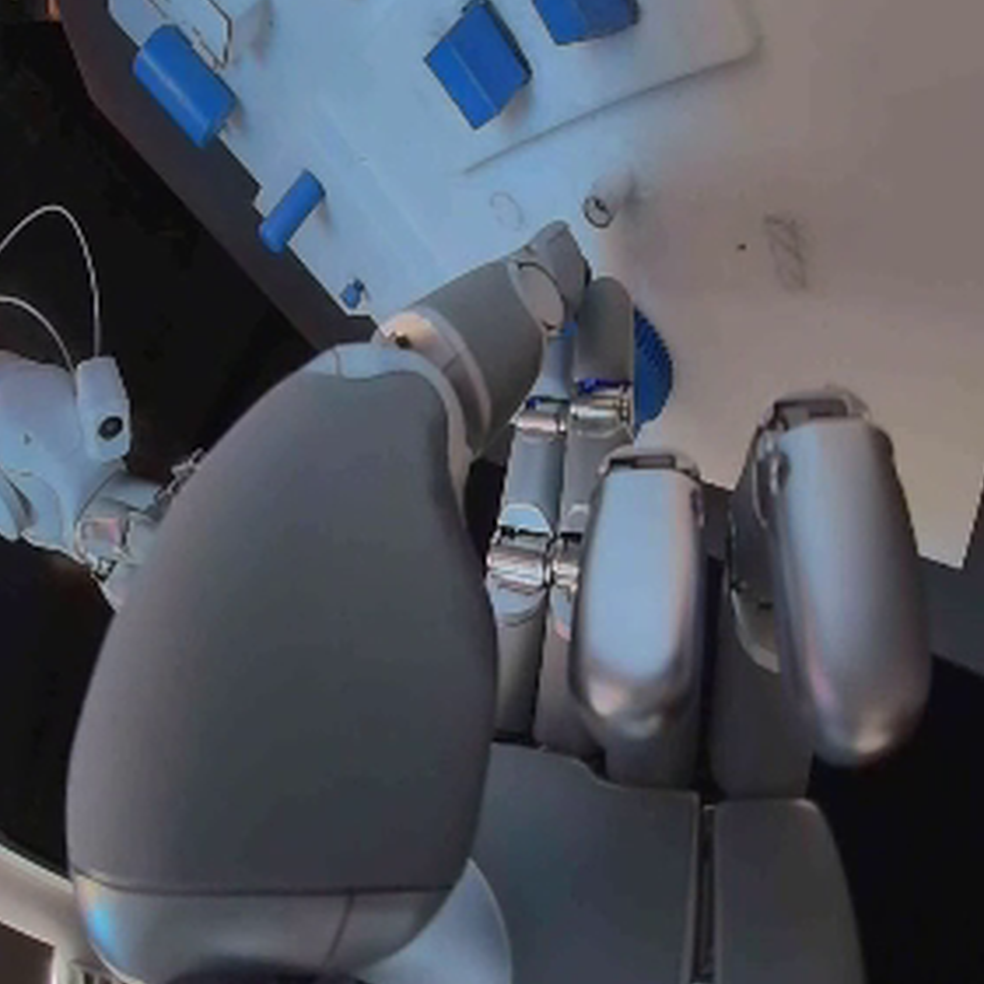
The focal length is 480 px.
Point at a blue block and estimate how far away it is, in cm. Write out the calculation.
Position in the image: (481, 68)
Edges: (452, 25), (507, 102)
Apparent span = sqrt((507 - 452)^2 + (102 - 25)^2) = 95 px
Physical span ≈ 2.1 cm
Distance from the camera = focal length * physical span / apparent span = 480 * 2.1 / 95 = 10.6 cm
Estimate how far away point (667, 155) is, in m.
0.11
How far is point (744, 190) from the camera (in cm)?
10.2
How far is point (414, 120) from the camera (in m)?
0.16
